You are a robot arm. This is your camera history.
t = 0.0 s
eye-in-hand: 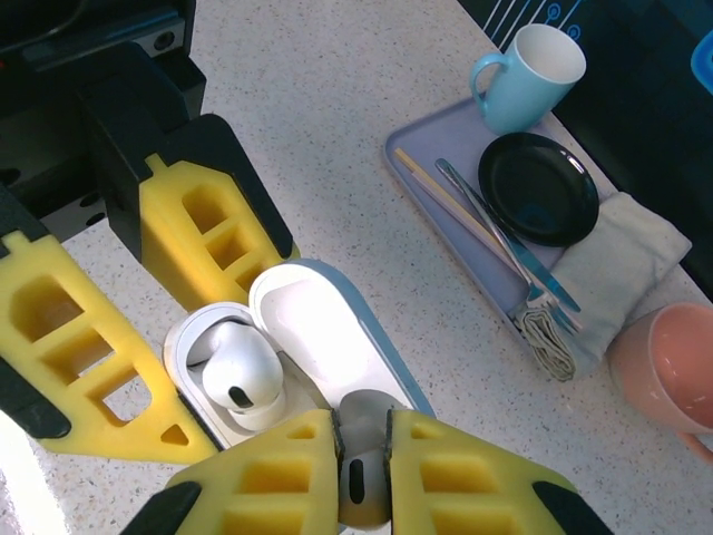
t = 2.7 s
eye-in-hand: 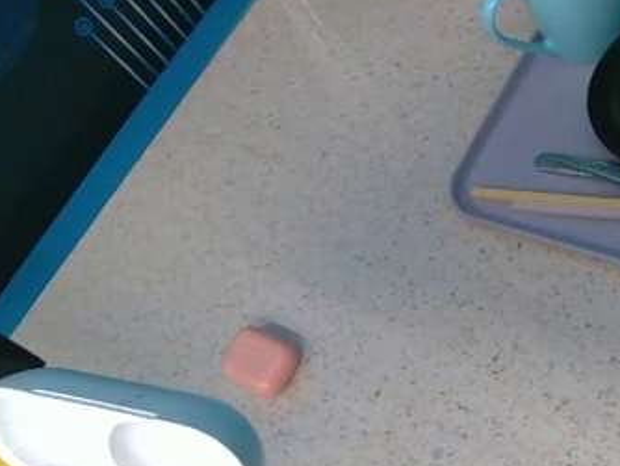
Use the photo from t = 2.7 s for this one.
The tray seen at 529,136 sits 531 mm from the camera.
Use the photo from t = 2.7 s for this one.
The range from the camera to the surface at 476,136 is 548 mm.
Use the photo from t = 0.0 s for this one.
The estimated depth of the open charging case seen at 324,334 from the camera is 90 mm.
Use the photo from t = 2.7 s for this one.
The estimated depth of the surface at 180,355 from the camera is 603 mm.
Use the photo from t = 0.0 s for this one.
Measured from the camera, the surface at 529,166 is 510 mm away.
